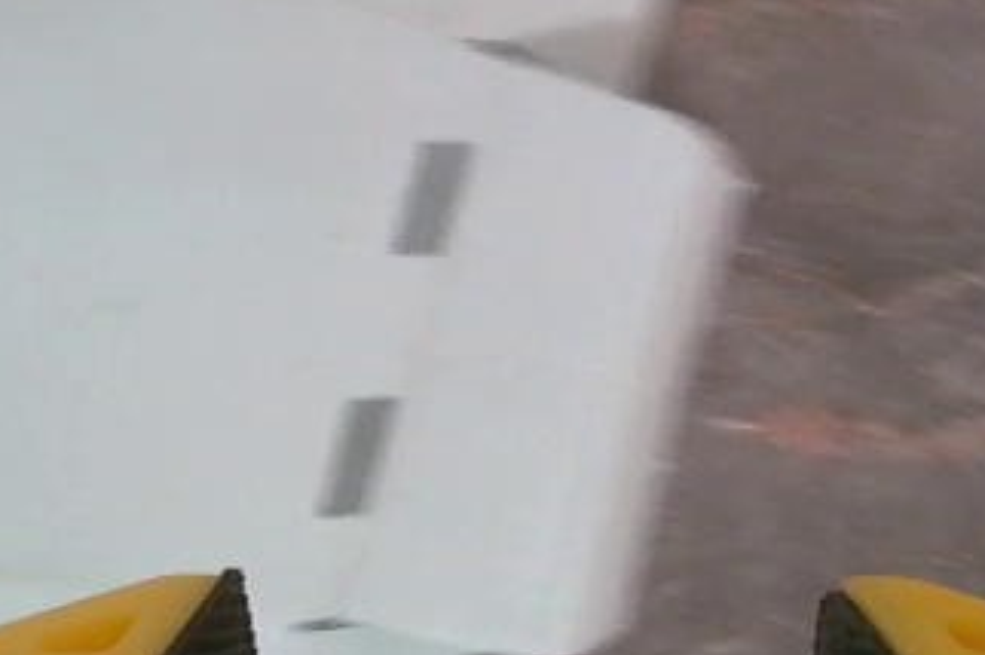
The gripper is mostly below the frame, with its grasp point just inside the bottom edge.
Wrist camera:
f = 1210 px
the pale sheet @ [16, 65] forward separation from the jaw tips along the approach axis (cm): 9.8
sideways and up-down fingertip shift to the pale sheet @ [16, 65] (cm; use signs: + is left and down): 7.7, -1.0
